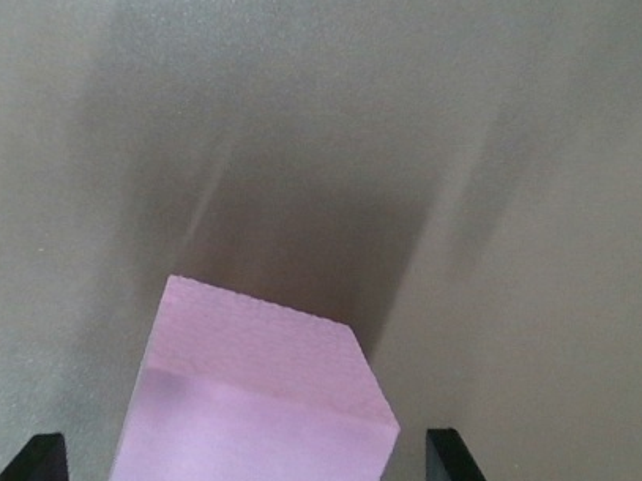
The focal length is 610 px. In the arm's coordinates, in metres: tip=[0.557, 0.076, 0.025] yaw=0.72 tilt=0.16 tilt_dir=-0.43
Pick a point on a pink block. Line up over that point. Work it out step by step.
Pink block: pixel (259, 436)
Going straight down, the gripper lands at: (249, 439)
Offset right in the picture ≈ 0.003 m
Offset up in the picture ≈ 0.023 m
Picture right, in the arm's axes = (cos(yaw), sin(yaw)) = (cos(0.72), sin(0.72)) = (0.752, 0.659)
Picture up, in the arm's axes = (-sin(yaw), cos(yaw)) = (-0.659, 0.752)
Move = offset right · picture right + offset up · picture up = 0.003 · (0.752, 0.659) + 0.023 · (-0.659, 0.752) = (-0.013, 0.019) m
Target = tip + move = (0.557, 0.076) + (-0.013, 0.019) = (0.544, 0.095) m
Distance to move = √((-0.013)² + 0.019²) = 0.023 m
Lined up already (within 0.02 m)? 0.023 ≥ 0.02, so no
